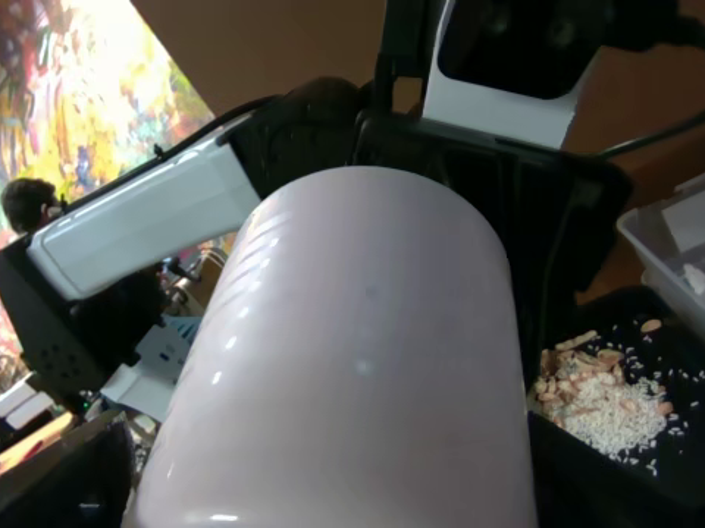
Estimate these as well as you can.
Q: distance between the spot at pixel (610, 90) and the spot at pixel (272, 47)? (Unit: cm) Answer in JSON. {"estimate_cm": 55.2}
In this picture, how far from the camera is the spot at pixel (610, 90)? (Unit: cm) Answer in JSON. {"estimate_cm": 80.6}
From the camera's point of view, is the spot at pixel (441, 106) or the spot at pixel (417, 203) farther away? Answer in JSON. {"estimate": "spot at pixel (441, 106)"}
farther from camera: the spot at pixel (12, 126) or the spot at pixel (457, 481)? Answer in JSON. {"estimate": "spot at pixel (12, 126)"}
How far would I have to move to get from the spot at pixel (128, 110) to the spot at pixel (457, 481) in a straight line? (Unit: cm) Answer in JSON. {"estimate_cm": 247.9}
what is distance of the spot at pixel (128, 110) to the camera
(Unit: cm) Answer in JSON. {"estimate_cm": 216.8}
